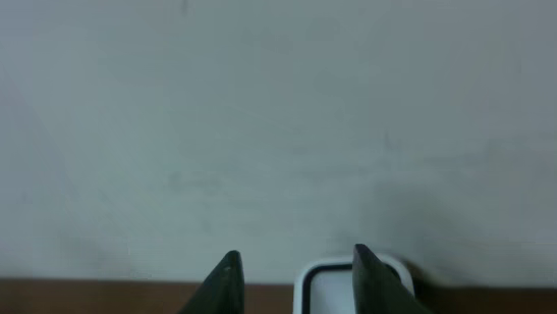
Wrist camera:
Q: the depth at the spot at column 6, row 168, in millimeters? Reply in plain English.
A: The distance between the lens and the spot at column 6, row 168 is 391 mm.
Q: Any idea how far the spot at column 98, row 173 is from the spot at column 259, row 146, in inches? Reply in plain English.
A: The segment joining the spot at column 98, row 173 and the spot at column 259, row 146 has a length of 7 in.
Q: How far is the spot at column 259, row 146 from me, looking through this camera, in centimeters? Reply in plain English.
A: The estimated depth of the spot at column 259, row 146 from the camera is 28 cm.
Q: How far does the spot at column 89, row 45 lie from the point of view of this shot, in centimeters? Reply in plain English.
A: The camera sees the spot at column 89, row 45 at a depth of 27 cm.
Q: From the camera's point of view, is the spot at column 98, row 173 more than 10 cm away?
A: yes
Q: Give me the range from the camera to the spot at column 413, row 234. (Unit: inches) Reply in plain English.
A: From the viewpoint of this photo, the spot at column 413, row 234 is 12 in away.
